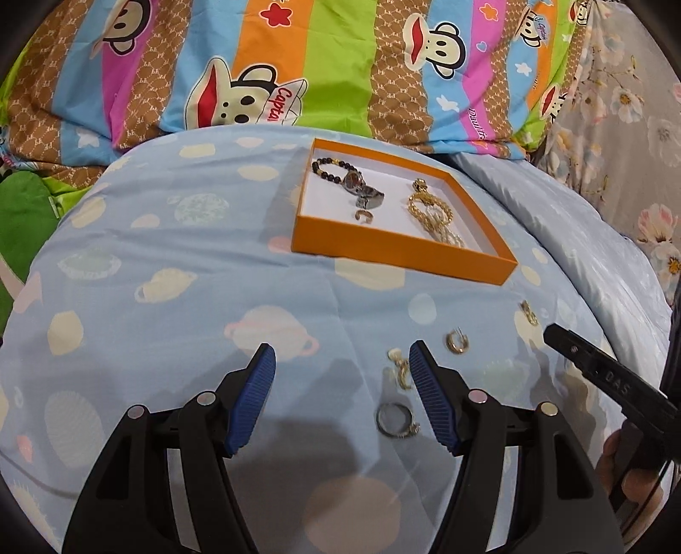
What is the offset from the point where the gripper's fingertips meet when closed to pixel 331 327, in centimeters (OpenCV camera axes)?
(-0.5, -0.4, 2.8)

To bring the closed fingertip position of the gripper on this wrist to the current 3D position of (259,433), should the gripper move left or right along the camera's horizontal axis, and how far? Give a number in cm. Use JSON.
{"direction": "left", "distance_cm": 3.9}

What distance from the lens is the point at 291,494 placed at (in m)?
0.088

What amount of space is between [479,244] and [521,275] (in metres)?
0.067

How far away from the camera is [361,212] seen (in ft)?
0.837

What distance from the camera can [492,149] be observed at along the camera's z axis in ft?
1.854

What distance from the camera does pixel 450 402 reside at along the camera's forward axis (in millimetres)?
73

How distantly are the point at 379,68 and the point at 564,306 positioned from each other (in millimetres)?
563

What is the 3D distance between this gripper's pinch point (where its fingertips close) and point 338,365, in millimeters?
18

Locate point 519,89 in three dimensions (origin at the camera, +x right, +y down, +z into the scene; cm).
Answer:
(60.5, -63.3, 55.2)

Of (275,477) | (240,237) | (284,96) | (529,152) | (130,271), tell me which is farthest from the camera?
(529,152)

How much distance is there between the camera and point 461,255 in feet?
0.661

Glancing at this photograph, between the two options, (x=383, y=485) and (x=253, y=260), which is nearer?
(x=383, y=485)

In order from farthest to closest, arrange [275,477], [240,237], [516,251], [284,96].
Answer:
1. [284,96]
2. [516,251]
3. [240,237]
4. [275,477]

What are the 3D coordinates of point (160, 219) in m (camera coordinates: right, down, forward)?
(-0.158, -0.050, 0.187)

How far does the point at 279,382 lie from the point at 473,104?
768 mm

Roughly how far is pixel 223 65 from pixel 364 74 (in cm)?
27.8

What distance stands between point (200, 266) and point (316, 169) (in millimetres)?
197

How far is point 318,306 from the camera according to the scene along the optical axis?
16.7 centimetres

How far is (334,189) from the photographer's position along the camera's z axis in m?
0.283

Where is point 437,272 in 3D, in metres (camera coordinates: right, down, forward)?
(0.083, -0.004, 0.213)

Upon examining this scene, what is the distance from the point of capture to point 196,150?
0.289 m

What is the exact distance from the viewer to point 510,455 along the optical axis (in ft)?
0.375

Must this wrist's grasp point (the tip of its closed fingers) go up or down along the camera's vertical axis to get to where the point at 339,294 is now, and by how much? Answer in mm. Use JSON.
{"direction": "up", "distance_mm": 23}

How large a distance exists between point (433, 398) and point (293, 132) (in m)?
0.435

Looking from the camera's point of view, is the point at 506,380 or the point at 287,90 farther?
the point at 287,90

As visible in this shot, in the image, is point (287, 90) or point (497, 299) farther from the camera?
point (287, 90)
